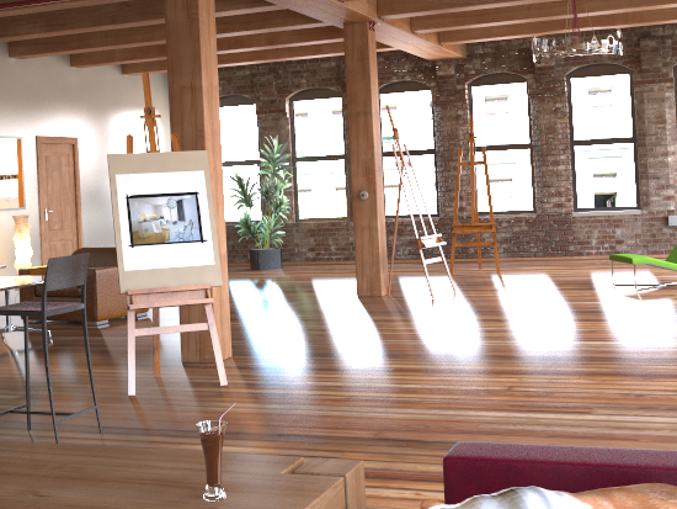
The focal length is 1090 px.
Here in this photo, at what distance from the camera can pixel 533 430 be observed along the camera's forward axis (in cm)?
568

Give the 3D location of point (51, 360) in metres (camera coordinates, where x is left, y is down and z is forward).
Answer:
(2.28, 0.84, 8.60)

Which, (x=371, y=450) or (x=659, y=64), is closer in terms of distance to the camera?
(x=371, y=450)

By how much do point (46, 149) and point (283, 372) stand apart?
8.03 meters

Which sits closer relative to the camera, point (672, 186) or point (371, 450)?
point (371, 450)

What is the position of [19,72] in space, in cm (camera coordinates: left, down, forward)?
(417, -237, 1386)

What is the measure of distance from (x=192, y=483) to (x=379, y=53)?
14.7 meters

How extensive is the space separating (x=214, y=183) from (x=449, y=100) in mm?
9172

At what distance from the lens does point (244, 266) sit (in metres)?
17.8

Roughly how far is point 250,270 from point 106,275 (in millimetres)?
6246

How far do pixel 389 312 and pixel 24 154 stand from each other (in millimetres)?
5864

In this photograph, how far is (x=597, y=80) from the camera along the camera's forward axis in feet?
53.4

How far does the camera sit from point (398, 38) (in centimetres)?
1380

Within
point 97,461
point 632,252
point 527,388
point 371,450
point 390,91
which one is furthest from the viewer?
point 390,91

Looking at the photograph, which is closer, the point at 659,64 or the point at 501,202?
the point at 659,64

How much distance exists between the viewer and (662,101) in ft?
52.0

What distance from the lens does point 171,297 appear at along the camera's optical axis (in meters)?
7.21

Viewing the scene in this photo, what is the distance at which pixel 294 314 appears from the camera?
36.0 feet

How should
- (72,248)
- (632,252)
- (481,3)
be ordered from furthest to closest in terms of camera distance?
(632,252)
(72,248)
(481,3)

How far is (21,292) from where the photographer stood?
11153mm

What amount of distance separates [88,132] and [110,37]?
8.60 ft

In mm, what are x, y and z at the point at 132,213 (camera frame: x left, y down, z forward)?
(1378, -269, 7220)

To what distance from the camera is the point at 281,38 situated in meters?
14.0
